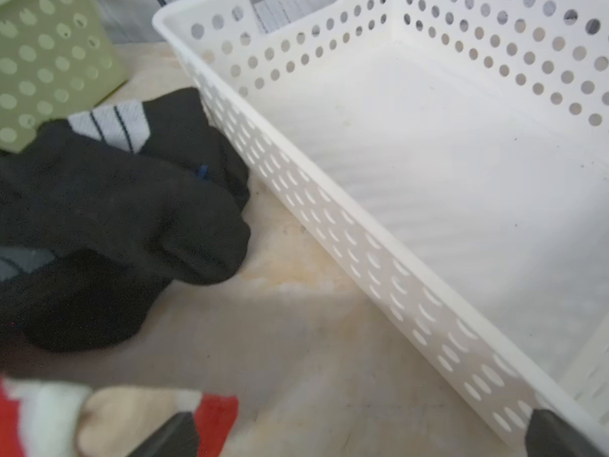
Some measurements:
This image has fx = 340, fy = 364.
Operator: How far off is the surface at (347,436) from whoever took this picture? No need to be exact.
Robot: 0.15 m.
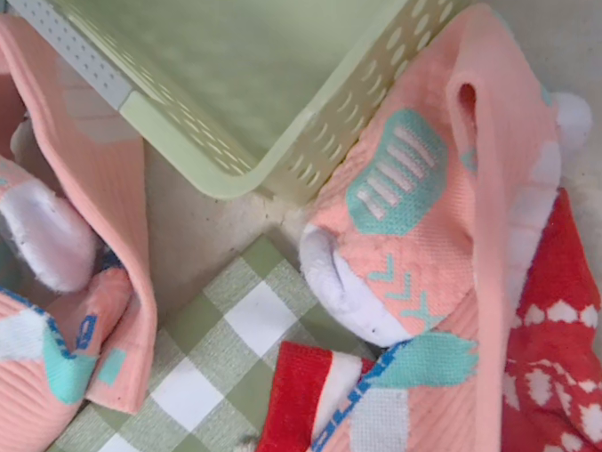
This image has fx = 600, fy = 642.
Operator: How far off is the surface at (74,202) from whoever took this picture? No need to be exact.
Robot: 0.25 m.
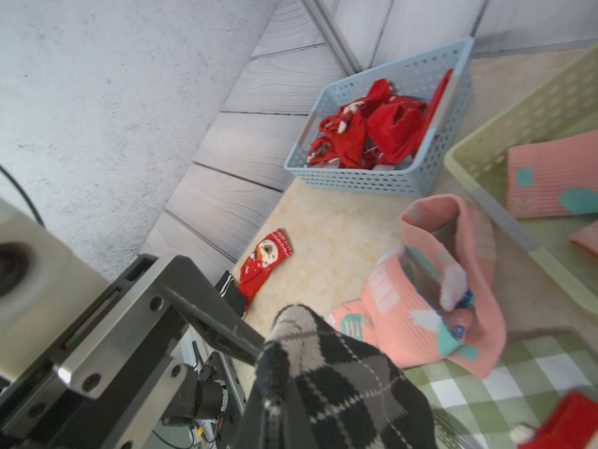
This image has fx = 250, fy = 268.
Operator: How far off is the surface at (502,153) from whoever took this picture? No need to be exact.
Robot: 0.34 m.
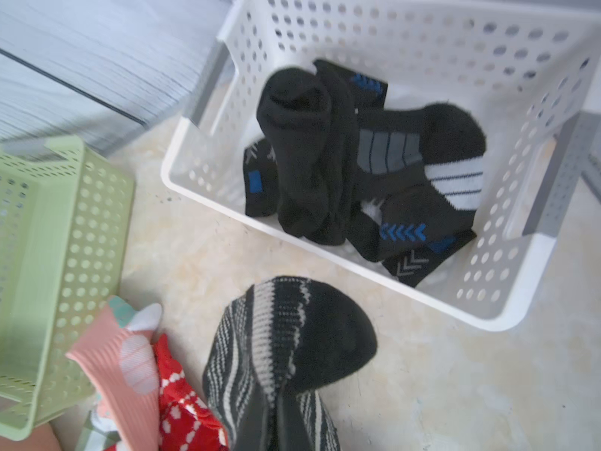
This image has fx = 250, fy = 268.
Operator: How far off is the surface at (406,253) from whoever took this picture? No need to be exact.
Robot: 0.24 m.
